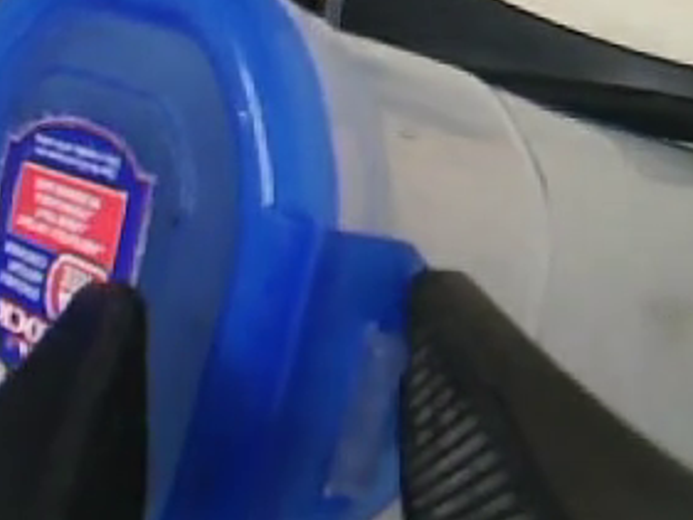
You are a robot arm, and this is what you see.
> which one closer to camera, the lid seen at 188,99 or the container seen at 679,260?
lid
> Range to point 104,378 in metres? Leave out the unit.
0.095
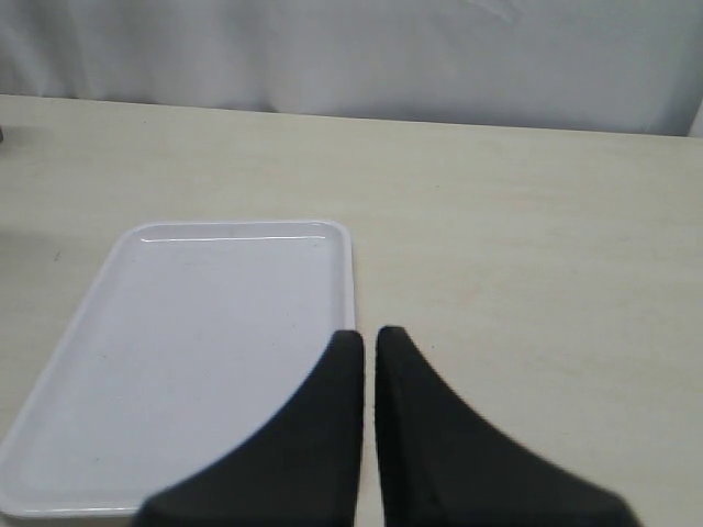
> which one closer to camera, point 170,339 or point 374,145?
point 170,339
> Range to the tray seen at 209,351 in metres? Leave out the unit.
0.368
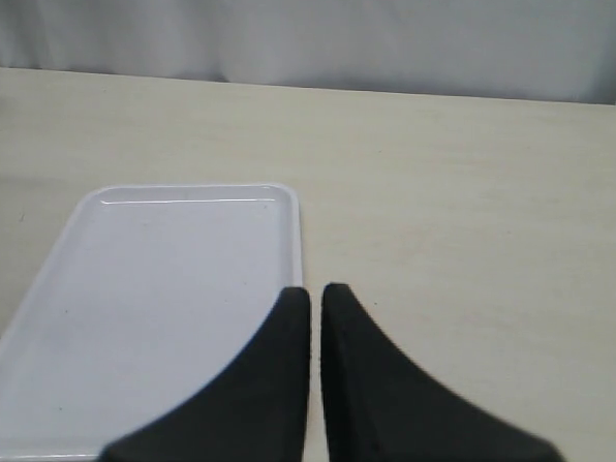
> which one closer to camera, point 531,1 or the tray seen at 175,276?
tray seen at 175,276
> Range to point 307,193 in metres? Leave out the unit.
0.497
